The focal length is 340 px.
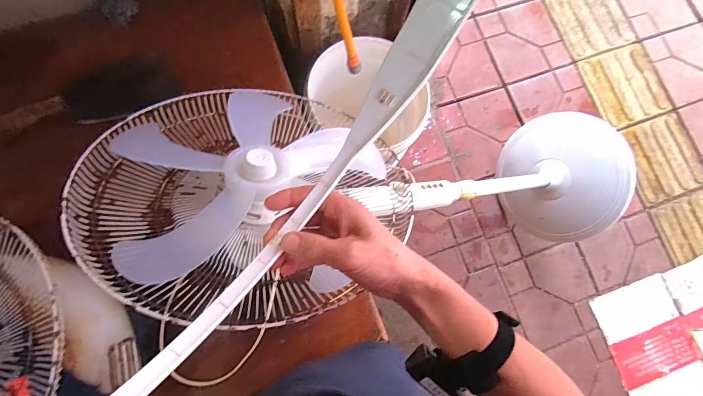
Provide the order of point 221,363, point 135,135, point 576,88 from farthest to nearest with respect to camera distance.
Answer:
point 576,88 → point 221,363 → point 135,135

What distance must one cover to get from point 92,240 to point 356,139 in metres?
0.327

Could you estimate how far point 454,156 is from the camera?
3.915 ft

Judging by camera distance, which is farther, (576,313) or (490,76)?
(490,76)

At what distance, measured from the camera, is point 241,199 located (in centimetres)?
44.1

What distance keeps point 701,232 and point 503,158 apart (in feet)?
2.355

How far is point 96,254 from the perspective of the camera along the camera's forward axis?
1.289 feet

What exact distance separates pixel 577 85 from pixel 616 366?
0.947 meters

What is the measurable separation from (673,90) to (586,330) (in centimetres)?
92.2

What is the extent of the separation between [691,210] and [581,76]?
58.6 centimetres

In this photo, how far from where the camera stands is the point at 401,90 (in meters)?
0.317

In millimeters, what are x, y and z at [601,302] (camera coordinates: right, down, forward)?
(801, 335, 1100)

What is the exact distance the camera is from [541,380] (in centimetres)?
30.4

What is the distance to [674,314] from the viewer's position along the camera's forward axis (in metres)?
1.104

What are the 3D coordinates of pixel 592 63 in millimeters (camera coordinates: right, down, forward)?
(877, -487, 1250)

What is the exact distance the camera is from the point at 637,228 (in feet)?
3.768

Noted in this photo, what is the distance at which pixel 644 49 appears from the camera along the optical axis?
1263 millimetres

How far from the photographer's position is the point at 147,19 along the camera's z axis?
2.258ft

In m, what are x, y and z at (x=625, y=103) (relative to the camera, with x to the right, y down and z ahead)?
(0.983, -0.338, 1.232)

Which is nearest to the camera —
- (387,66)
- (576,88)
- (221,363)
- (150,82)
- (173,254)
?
(387,66)

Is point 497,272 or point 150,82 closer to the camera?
point 150,82

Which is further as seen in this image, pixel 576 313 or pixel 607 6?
pixel 607 6

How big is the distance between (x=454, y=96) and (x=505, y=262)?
0.600 metres
